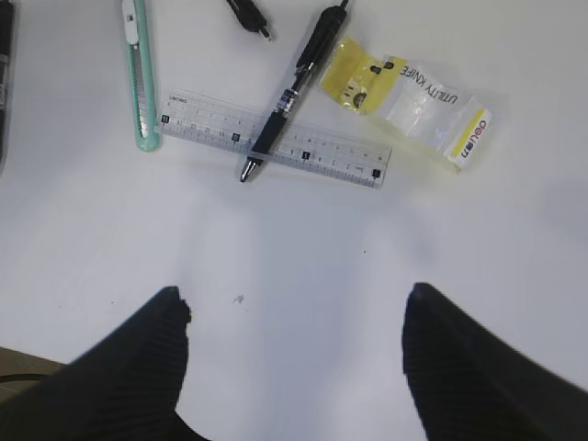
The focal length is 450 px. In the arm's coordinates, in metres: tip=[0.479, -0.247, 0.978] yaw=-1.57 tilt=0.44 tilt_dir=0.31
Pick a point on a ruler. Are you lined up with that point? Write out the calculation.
Ruler: pixel (277, 152)
Spot straight below the gripper: (326, 238)
Offset right in the picture ≈ -0.034 m
Offset up in the picture ≈ 0.060 m
Picture right, in the arm's axes = (cos(yaw), sin(yaw)) = (cos(-1.57), sin(-1.57)) = (0.001, -1.000)
Picture up, in the arm's axes = (-sin(yaw), cos(yaw)) = (1.000, 0.001)
Move = offset right · picture right + offset up · picture up = -0.034 · (0.001, -1.000) + 0.060 · (1.000, 0.001) = (0.060, 0.034) m
New position = tip + move = (0.479, -0.247) + (0.060, 0.034) = (0.539, -0.213) m
Length of the move = √(0.060² + 0.034²) = 0.069 m
Lined up (within 0.02 m)? 0.069 ≥ 0.02, so no
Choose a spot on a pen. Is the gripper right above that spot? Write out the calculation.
Pen: pixel (292, 92)
Spot straight below the gripper: (326, 238)
Offset right in the picture ≈ -0.023 m
Offset up in the picture ≈ 0.101 m
Picture right, in the arm's axes = (cos(yaw), sin(yaw)) = (cos(-1.57), sin(-1.57)) = (0.001, -1.000)
Picture up, in the arm's axes = (-sin(yaw), cos(yaw)) = (1.000, 0.001)
Move = offset right · picture right + offset up · picture up = -0.023 · (0.001, -1.000) + 0.101 · (1.000, 0.001) = (0.101, 0.023) m
New position = tip + move = (0.479, -0.247) + (0.101, 0.023) = (0.580, -0.224) m
Length of the move = √(0.101² + 0.023²) = 0.104 m
Lined up (within 0.02 m)? 0.104 ≥ 0.02, so no
